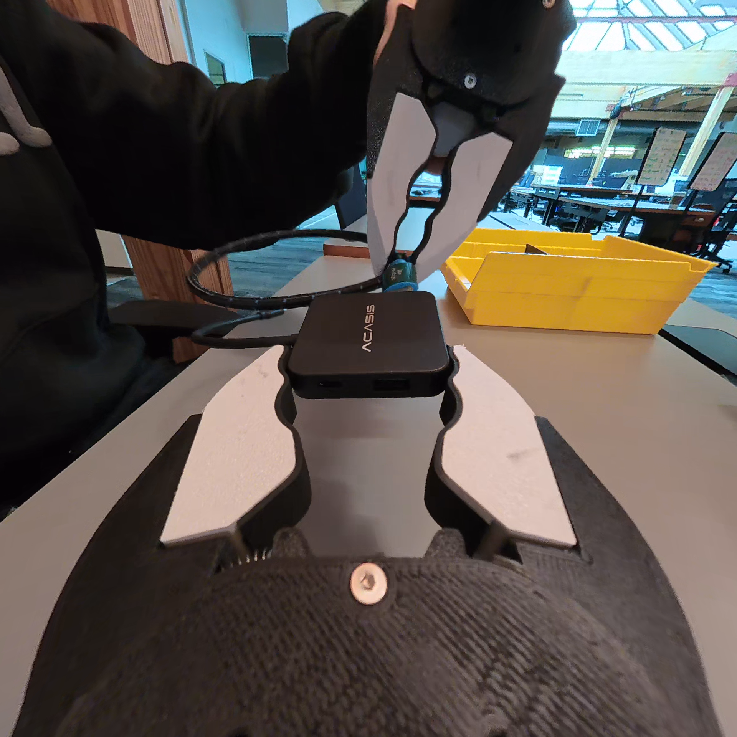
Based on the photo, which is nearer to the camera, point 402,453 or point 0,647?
point 0,647

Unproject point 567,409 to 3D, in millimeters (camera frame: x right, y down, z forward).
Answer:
(185, 38, 287)

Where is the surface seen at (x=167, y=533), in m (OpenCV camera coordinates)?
(-0.039, 0.032, 0.060)

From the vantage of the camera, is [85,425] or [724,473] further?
[85,425]

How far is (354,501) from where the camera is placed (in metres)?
0.197

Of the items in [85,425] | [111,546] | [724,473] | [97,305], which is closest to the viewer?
[111,546]

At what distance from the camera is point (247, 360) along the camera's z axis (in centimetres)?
33.2

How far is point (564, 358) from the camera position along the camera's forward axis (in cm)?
36.9

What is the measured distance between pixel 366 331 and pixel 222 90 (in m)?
0.329

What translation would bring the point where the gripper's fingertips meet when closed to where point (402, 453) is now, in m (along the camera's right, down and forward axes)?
(0.025, 0.072, 0.089)

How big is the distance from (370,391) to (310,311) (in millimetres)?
53

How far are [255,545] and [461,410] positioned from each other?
0.063 meters

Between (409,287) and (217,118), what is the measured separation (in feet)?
0.927

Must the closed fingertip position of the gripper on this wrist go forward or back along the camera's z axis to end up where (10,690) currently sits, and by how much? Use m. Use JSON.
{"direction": "back", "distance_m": 0.023}

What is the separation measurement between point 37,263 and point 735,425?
0.626m

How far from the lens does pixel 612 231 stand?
4.042 meters

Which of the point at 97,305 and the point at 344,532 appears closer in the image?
the point at 344,532

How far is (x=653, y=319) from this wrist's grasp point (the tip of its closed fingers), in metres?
0.480

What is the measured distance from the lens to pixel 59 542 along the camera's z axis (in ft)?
0.552

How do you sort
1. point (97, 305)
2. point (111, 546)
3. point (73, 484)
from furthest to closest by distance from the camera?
point (97, 305) → point (73, 484) → point (111, 546)

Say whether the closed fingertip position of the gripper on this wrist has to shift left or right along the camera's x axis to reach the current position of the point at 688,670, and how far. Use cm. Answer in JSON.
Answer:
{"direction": "right", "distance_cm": 4.6}

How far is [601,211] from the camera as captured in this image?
2.796 m

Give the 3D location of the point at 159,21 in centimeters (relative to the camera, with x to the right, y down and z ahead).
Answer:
(-41.5, -68.8, 61.3)

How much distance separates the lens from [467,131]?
0.574 ft

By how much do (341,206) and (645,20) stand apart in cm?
671.3

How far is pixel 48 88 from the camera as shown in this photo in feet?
0.845

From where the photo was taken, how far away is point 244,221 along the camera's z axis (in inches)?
13.37
